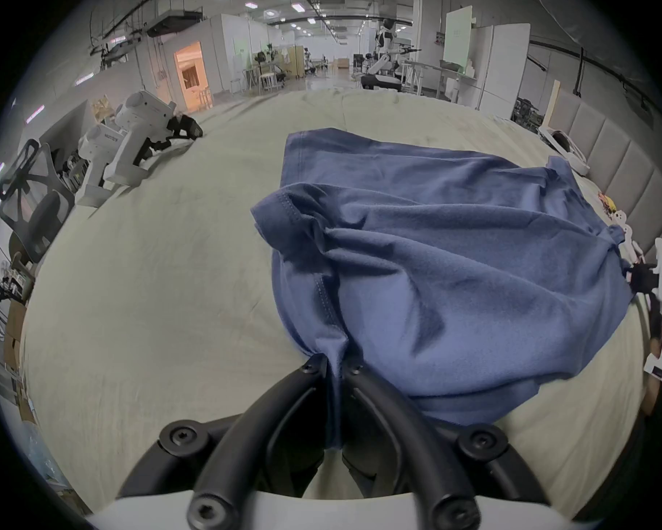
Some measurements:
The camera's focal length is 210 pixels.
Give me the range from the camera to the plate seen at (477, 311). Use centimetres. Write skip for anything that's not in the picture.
skip
Find the shirt. Give the pixel, then the depth in centimetres. Write skip for anything that's not in the picture.
(459, 260), 11.2 cm
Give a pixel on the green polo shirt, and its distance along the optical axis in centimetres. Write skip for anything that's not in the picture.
skip
